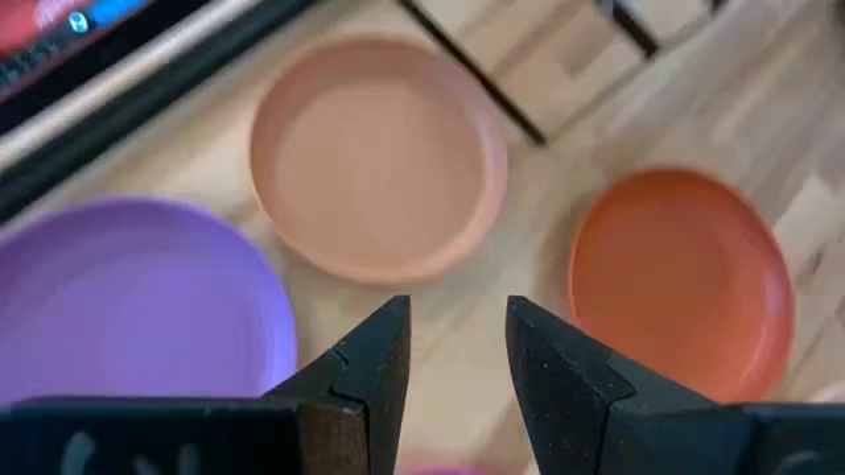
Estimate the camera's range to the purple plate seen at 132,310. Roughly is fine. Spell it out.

Twenty-seven centimetres.

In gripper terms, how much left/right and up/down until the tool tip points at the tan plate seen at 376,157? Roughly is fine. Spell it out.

Five centimetres left / zero centimetres up.

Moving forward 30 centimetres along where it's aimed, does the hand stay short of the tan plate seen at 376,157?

No.

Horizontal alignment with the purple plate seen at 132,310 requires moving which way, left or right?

Left.

